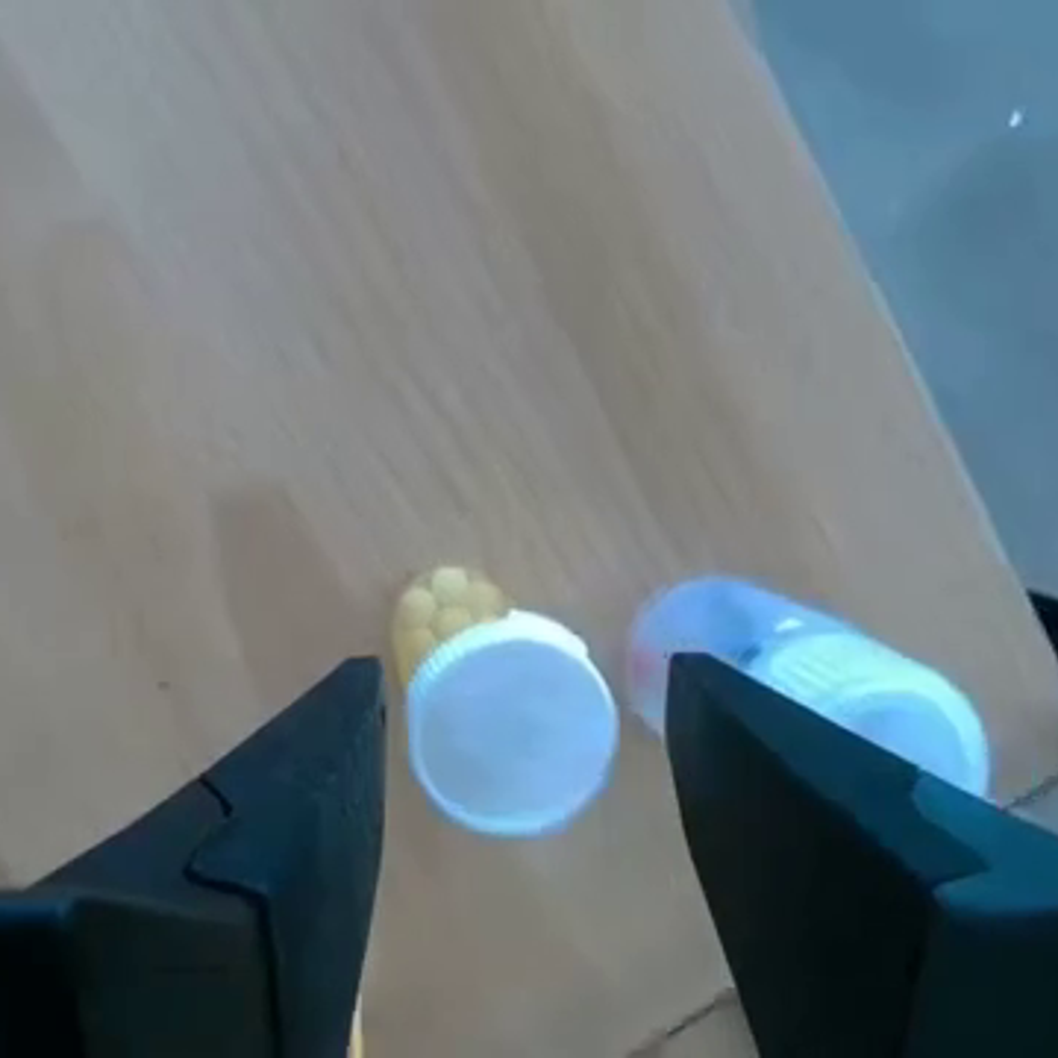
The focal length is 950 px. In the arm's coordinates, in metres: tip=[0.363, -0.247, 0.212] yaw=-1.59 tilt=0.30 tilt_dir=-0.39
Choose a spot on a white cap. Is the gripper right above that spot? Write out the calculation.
White cap: at (512, 724)
Going straight down, the gripper lands at: (531, 679)
Error right in the image ≈ -0.002 m
Error up in the image ≈ -0.005 m
Image right, in the arm's axes = (cos(yaw), sin(yaw)) = (cos(-1.59), sin(-1.59)) = (-0.019, -1.000)
Image up, in the arm's axes = (-sin(yaw), cos(yaw)) = (1.000, -0.019)
Move = error right × image right + error up × image up = -0.002 × (-0.019, -1.000) + (-0.005) × (1.000, -0.019) = (-0.005, 0.002) m
Target = tip + move = (0.363, -0.247) + (-0.005, 0.002) = (0.358, -0.245) m
Distance to move = √((-0.005)² + 0.002²) = 0.005 m
Lined up (within 0.02 m)? 0.005 < 0.02, so yes
